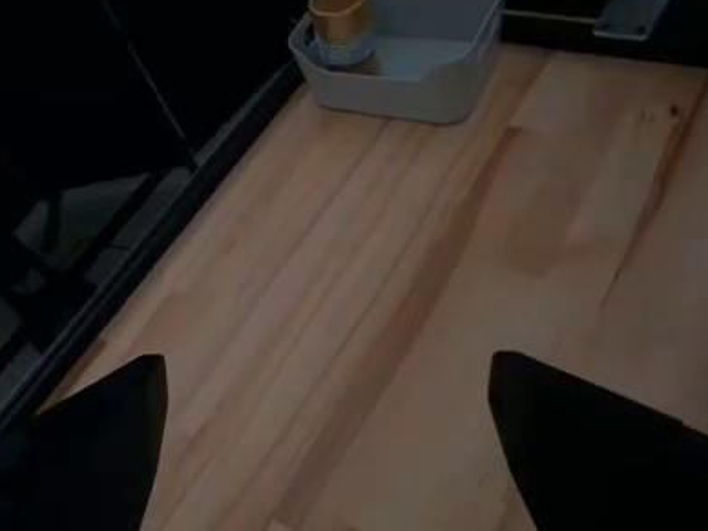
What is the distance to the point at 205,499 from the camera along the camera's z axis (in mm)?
442

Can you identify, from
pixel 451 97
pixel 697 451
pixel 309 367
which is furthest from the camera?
pixel 451 97

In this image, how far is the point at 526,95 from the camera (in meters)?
0.619

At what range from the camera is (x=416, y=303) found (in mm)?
506

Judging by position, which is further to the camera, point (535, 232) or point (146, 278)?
point (146, 278)

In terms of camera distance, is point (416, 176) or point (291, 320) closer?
point (291, 320)

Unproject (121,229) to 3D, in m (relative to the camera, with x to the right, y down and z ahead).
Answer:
(-0.748, -0.118, 1.826)

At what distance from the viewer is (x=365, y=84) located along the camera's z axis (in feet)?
1.993

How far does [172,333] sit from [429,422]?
24.9 centimetres

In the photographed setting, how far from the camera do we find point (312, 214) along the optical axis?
0.586 metres

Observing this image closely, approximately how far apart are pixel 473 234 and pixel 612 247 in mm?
108

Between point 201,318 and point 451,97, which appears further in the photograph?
point 451,97

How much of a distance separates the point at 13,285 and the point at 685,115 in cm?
156.1

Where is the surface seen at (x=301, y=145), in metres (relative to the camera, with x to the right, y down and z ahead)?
(-0.058, -0.131, 0.644)

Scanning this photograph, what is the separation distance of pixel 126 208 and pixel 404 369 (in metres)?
1.625

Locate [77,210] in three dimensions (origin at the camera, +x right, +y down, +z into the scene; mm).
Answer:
(-944, -189, 1922)

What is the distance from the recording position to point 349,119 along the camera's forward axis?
25.74 inches

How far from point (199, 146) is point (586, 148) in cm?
156.1

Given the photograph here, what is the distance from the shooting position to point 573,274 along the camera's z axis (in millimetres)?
494

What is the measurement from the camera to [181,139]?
1.840 m

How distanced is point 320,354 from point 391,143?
24.4cm

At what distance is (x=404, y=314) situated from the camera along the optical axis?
503mm

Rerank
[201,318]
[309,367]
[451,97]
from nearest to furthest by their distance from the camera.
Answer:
[309,367] < [201,318] < [451,97]
